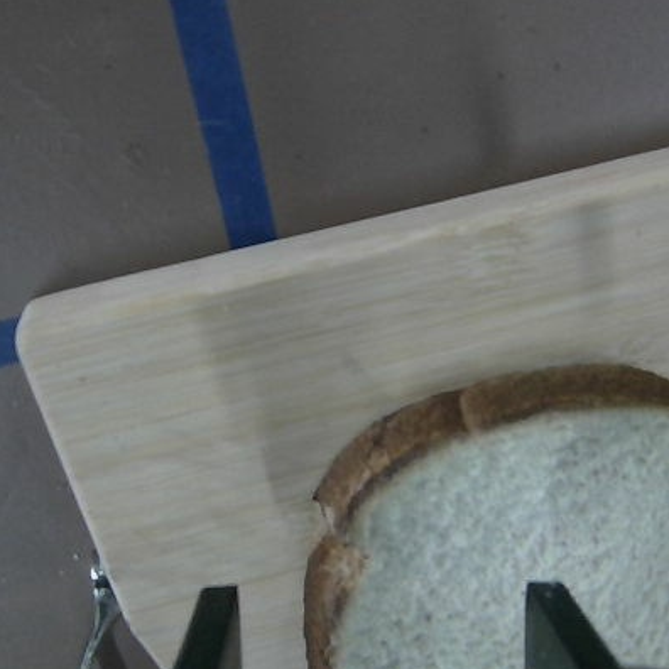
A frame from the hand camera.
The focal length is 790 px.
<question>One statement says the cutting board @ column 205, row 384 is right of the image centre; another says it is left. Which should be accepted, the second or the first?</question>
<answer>The second.</answer>
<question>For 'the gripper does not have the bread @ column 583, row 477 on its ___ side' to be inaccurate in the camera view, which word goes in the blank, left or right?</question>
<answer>Right.</answer>
